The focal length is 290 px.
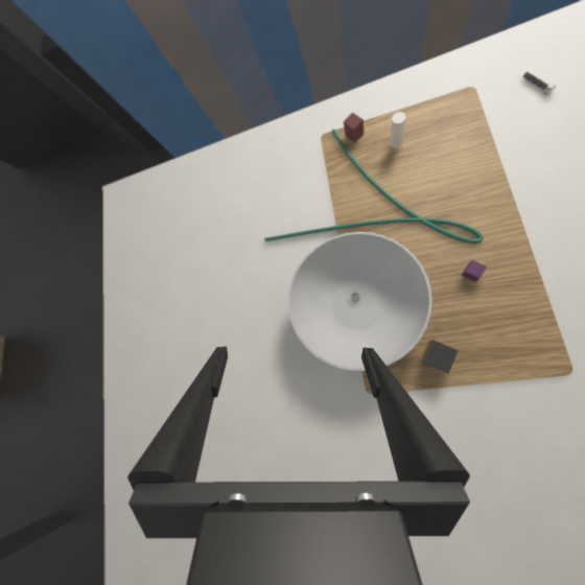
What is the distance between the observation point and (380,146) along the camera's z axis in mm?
485

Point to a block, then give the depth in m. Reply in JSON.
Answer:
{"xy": [439, 356], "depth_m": 0.371}

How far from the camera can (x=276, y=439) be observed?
44.0cm

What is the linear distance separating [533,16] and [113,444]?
4.505ft

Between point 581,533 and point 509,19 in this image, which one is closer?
point 581,533

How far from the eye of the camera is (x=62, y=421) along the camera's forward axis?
1.592 m

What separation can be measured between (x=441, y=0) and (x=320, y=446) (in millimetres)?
988

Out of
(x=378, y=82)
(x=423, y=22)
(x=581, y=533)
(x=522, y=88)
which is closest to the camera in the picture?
(x=581, y=533)

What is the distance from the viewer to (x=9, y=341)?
182.7cm

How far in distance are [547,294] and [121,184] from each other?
0.789 m

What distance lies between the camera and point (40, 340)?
69.17 inches

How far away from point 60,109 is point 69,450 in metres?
1.973

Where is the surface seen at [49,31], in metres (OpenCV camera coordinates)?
(-0.511, -0.549, 0.615)

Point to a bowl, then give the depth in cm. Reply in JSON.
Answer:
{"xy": [379, 305], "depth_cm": 43.1}

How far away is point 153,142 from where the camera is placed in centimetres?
173.2

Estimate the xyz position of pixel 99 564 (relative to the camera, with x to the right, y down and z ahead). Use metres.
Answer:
(-0.901, 1.273, 1.368)

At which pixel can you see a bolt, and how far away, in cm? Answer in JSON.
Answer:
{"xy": [540, 84], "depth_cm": 42.8}

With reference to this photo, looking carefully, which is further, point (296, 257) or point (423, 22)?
point (423, 22)

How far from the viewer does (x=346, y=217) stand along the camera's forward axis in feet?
1.564

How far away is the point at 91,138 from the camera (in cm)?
199.6

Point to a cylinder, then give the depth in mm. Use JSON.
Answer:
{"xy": [397, 130], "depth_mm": 437}
